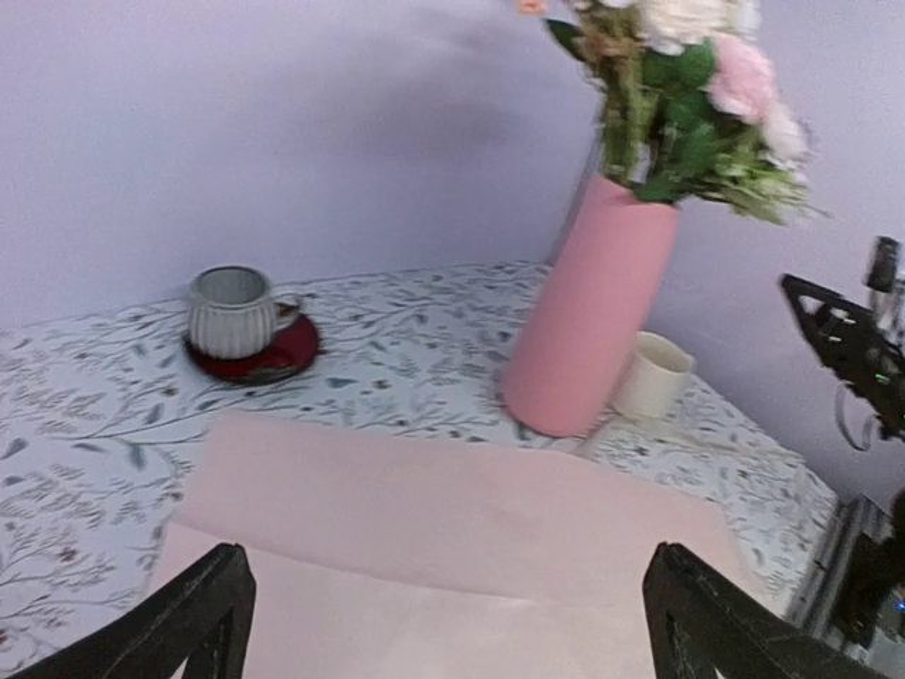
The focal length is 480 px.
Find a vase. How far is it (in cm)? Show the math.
Location: (576, 340)
Opposite edges: (541, 290), (635, 333)
Span in the image = √((635 - 541)² + (333 - 290)²) = 103 px
Physical span ≈ 10.3 cm
Depth = focal length · physical span / span in the image = 480 · 10.3 / 103 = 48.0 cm
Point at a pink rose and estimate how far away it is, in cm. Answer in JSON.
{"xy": [743, 85], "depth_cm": 28.2}
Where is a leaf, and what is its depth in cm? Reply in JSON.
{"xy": [563, 31], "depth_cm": 32.3}
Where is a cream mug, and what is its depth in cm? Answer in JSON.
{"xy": [234, 318], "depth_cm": 43.9}
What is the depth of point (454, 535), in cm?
38.2
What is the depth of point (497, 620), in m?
0.322
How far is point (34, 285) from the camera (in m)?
0.420
